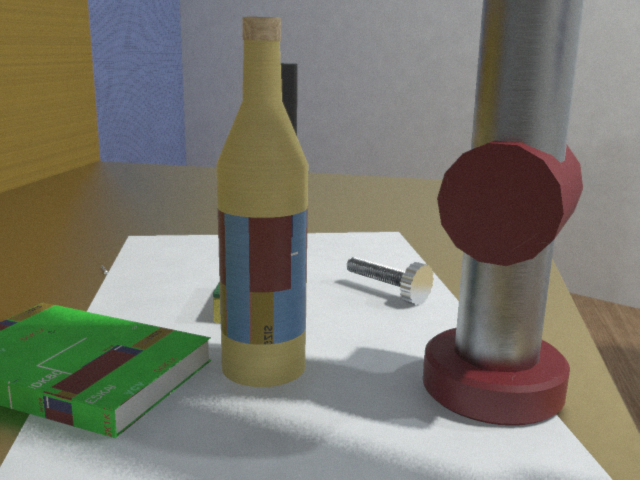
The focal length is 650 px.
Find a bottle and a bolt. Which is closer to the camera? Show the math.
Bottle: pixel (262, 224), depth ≈ 51.5 cm
Bolt: pixel (408, 280), depth ≈ 72.0 cm
Comparison: 51.5 < 72.0
Closer: bottle
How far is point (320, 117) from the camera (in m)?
3.757
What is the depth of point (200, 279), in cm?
80.6
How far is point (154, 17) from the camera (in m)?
4.112
